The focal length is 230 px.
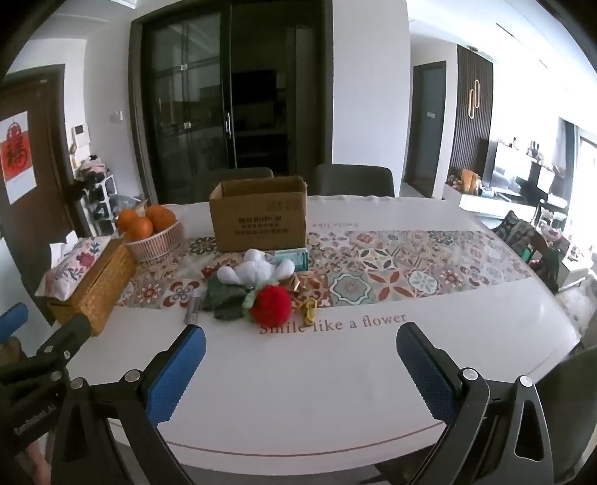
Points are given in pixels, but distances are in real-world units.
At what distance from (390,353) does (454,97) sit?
10.309 ft

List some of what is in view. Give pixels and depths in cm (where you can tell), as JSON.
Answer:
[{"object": "teal packet", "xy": [294, 259], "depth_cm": 49.9}, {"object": "open cardboard box", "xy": [260, 217], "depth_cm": 54.8}, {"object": "white plush toy", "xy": [256, 270], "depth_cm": 44.9}, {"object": "wicker tissue box", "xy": [93, 285]}, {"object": "red pompom strawberry", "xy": [270, 305], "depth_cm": 36.9}, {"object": "dark green knitted cloth", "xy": [224, 299], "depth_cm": 40.9}]

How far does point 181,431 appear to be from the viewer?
21.8 cm

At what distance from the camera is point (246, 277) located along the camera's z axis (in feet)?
1.458

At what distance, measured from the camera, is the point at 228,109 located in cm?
149.4

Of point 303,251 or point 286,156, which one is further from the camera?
point 286,156

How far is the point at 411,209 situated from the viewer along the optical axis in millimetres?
844

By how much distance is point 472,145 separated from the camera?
2.227 meters

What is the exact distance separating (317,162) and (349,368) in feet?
5.822

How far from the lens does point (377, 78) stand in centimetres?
132.1

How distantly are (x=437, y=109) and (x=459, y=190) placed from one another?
1.252m

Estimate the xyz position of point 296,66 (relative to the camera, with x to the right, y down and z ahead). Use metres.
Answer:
(-0.020, -1.382, 1.437)

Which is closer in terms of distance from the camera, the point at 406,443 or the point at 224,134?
the point at 406,443

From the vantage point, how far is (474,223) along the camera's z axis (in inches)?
30.27

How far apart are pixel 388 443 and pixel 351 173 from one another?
0.966m

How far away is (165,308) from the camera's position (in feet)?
1.390

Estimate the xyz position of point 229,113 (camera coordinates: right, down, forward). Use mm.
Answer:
(-515, -979, 1516)

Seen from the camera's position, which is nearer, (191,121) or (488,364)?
(488,364)
